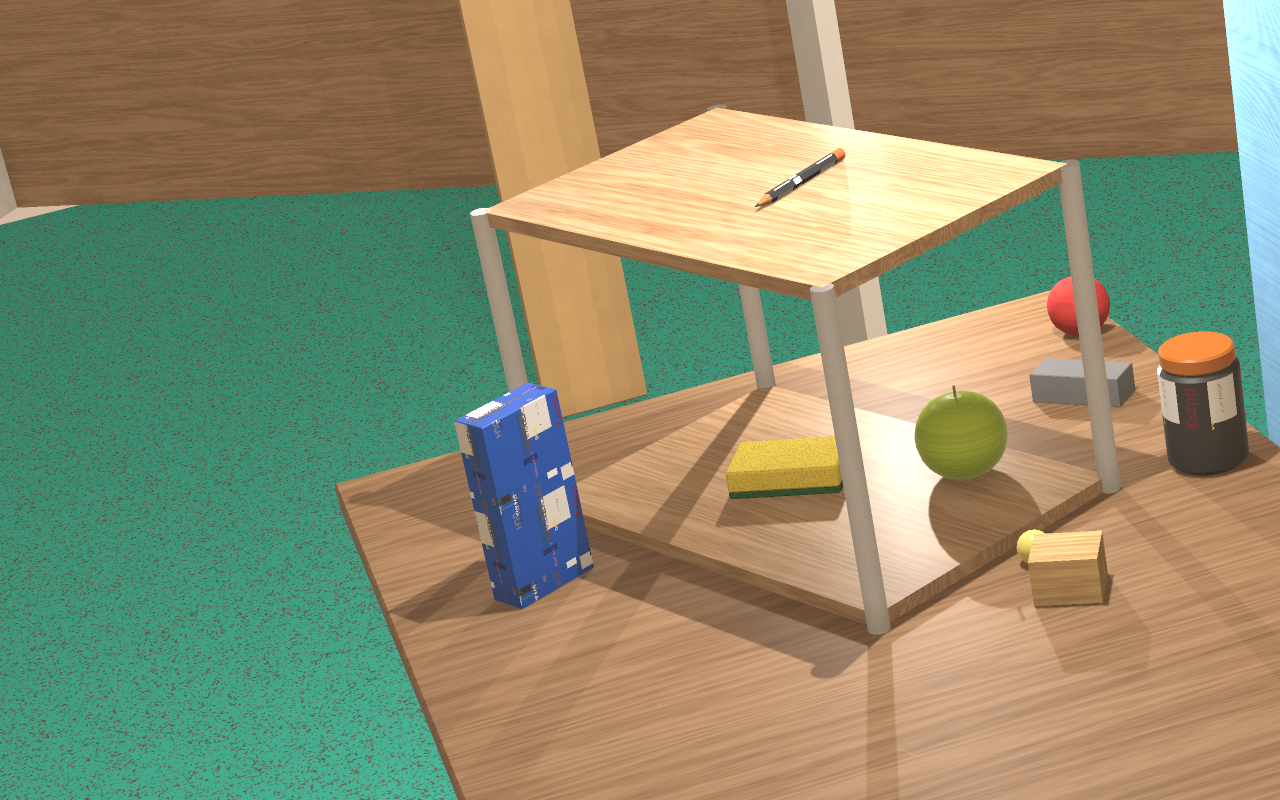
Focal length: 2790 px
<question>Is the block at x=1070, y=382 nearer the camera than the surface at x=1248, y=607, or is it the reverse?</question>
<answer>The surface at x=1248, y=607</answer>
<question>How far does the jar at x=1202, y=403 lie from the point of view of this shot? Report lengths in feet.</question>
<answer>7.8 feet</answer>
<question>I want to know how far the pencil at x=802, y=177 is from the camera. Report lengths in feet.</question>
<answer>7.8 feet</answer>
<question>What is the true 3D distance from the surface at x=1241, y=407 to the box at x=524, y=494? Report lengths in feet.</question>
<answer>2.0 feet</answer>
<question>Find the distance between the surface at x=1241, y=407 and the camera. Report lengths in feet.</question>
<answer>7.9 feet</answer>
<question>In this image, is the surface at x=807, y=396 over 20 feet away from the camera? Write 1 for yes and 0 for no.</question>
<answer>0</answer>
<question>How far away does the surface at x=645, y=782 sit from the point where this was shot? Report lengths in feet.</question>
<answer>6.9 feet</answer>
